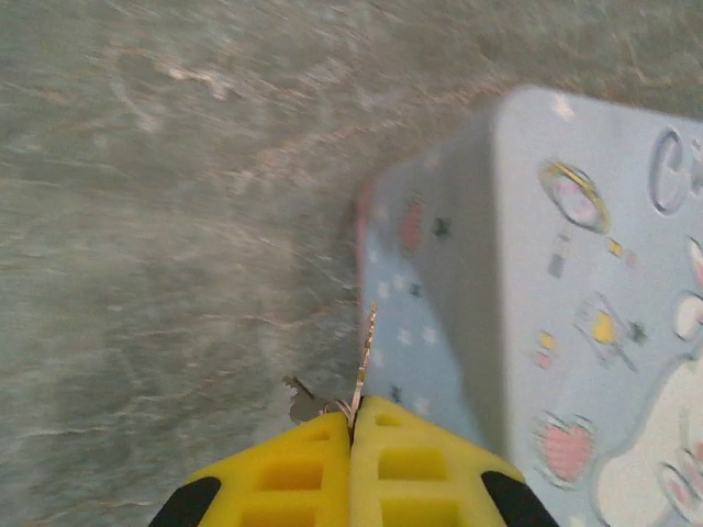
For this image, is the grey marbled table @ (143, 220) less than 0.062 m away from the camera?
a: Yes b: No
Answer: b
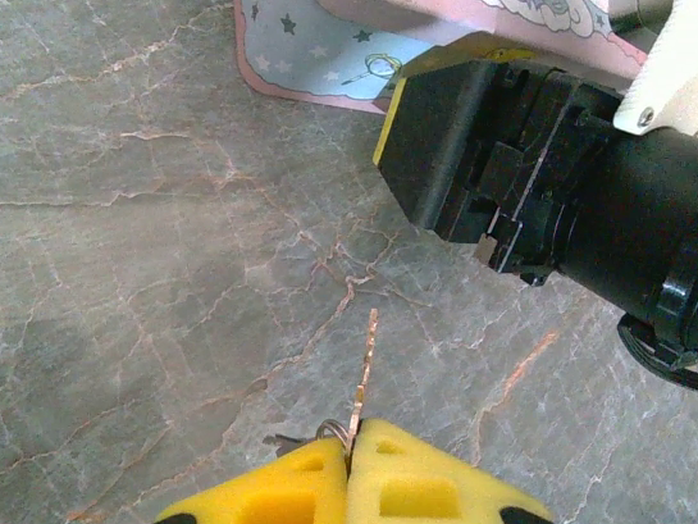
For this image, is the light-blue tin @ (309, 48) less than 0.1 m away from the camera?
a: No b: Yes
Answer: a
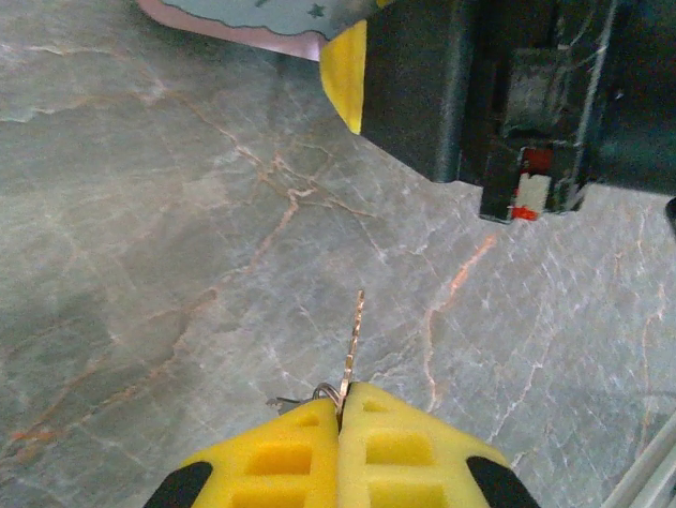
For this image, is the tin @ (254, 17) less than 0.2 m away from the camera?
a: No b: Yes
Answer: b
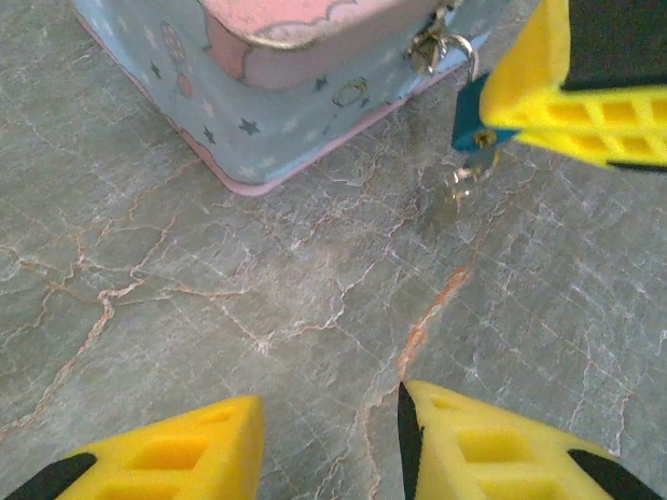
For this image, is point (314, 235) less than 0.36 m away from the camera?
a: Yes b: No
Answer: a
